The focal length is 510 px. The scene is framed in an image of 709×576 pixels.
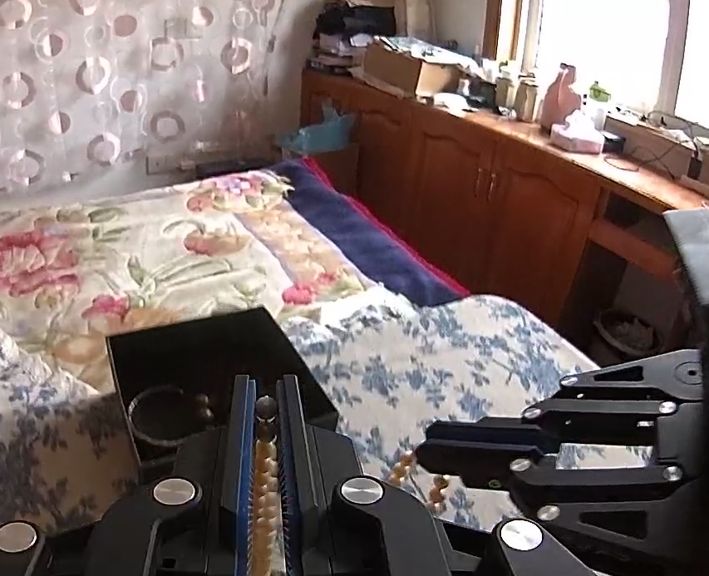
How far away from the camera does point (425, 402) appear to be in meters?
0.42

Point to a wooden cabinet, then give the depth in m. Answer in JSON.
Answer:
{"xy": [500, 189], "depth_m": 1.572}

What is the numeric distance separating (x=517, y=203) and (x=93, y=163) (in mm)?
1649

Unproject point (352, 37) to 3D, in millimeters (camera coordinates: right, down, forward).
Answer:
(24, -1090, 2060)

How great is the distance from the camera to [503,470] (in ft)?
0.63

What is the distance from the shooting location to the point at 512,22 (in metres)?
1.87

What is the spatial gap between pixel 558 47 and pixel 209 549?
2.20 metres

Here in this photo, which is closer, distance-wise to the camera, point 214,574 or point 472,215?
point 214,574

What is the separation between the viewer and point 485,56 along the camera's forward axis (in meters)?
1.93

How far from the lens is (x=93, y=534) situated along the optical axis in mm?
65

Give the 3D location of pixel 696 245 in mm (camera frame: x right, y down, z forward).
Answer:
(114, -12, 141)

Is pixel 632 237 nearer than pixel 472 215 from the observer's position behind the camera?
Yes

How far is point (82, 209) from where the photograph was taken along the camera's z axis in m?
1.23

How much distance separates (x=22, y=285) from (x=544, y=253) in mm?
1414

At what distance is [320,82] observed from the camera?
7.126ft

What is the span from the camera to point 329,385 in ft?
1.38

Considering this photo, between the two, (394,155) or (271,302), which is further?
(394,155)

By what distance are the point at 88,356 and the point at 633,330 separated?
5.356 ft

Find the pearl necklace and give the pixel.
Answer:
(263, 521)
